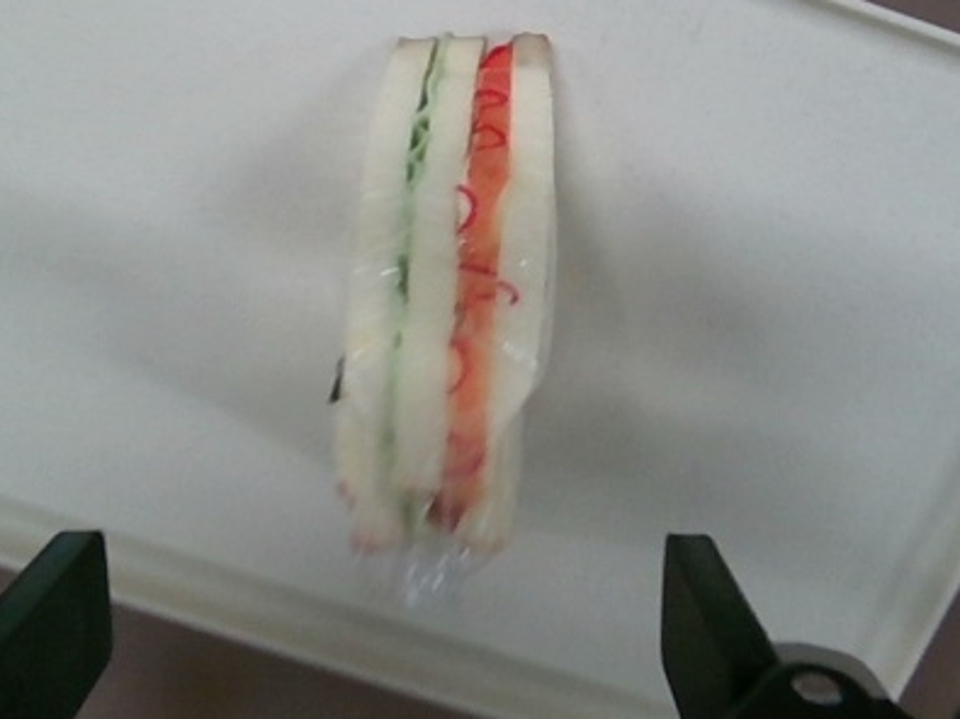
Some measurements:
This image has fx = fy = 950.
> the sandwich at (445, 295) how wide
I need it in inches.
It measures about 2.0 inches.
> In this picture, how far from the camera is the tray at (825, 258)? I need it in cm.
Approximately 29.6 centimeters.
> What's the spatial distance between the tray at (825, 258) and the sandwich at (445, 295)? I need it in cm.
13.3 centimeters
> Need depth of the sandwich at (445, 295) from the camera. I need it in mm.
I'd say 235 millimeters.
